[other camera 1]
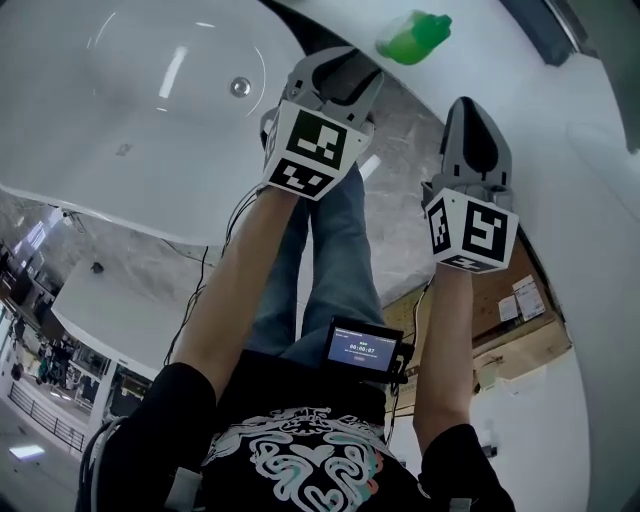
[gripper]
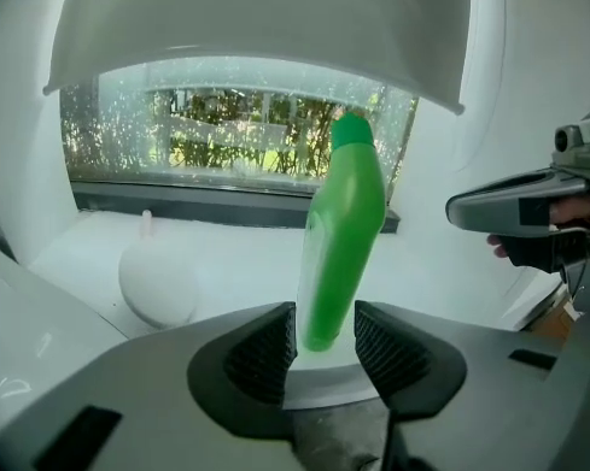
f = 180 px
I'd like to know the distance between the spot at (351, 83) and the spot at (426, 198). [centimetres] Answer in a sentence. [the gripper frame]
It's about 40.4 cm.
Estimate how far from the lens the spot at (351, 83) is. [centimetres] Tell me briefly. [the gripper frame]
Somewhere near 41.3 cm.
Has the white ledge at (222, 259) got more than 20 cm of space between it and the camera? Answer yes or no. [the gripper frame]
Yes.
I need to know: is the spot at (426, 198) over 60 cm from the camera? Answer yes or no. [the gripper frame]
No.
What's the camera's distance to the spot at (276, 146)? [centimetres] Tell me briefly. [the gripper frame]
55.6 cm or so.
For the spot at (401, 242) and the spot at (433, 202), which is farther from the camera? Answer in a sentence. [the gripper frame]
The spot at (401, 242) lies farther out.
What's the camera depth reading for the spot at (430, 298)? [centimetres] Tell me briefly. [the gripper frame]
Roughly 27.8 cm.
